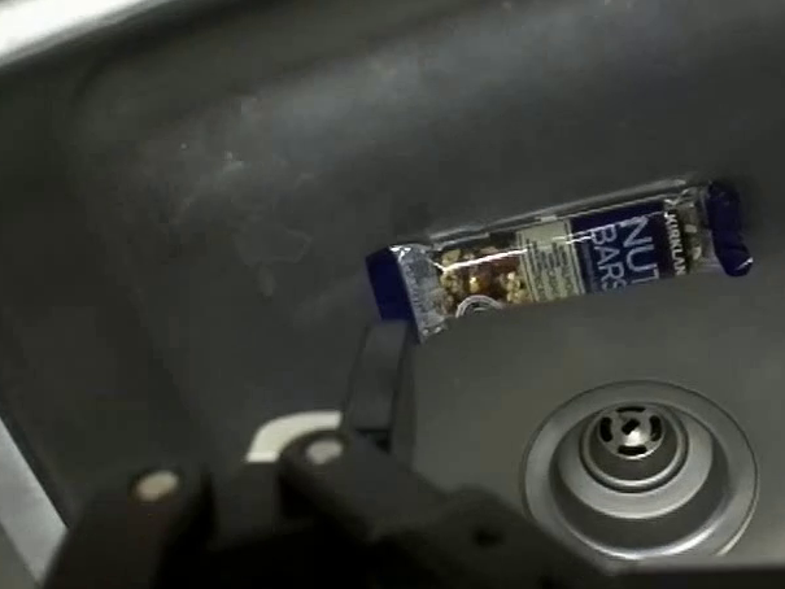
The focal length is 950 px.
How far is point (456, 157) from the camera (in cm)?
40.6
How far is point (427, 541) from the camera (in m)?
0.09
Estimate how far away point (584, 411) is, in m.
0.45
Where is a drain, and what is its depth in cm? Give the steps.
Pixel: (639, 485)
Endpoints: (524, 470), (755, 470)
Span in the image = 755 - 524 = 231 px
True span ~ 11.2 cm
Distance from the camera = focal length * true span / span in the image = 950 * 11.2 / 231 = 46.1 cm
